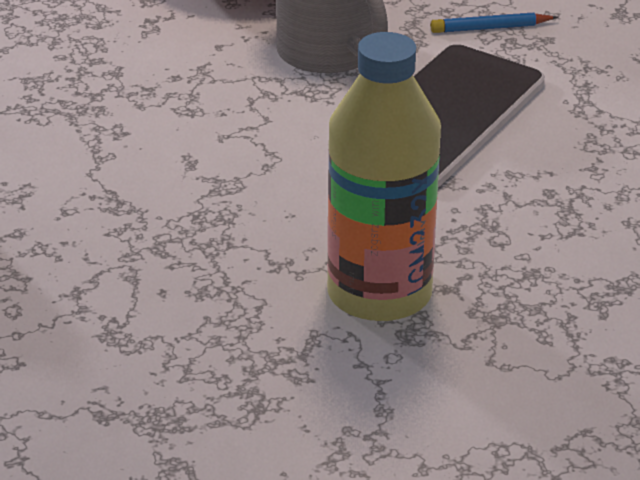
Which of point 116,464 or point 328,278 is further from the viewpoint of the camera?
point 328,278

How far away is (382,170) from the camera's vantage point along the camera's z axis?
101.5cm

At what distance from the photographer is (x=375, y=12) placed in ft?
4.027

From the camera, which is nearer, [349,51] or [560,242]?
[560,242]

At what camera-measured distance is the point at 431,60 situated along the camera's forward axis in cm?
128.1

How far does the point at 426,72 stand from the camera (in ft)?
4.163

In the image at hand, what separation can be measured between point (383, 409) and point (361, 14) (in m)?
0.343

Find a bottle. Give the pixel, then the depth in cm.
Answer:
(382, 186), 102.1 cm

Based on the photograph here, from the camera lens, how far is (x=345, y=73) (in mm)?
1283

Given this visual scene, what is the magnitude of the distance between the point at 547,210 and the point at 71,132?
11.94 inches

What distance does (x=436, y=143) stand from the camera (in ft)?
3.365

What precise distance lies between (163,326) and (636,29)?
1.453 feet

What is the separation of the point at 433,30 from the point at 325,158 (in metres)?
0.166

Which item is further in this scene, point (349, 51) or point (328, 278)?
point (349, 51)

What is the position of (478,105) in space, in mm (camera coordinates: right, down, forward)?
(101, -86, 1237)

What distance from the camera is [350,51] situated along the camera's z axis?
1.277 m

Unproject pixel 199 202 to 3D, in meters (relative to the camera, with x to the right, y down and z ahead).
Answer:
(-0.072, -0.022, 1.165)

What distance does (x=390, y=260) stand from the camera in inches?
41.35
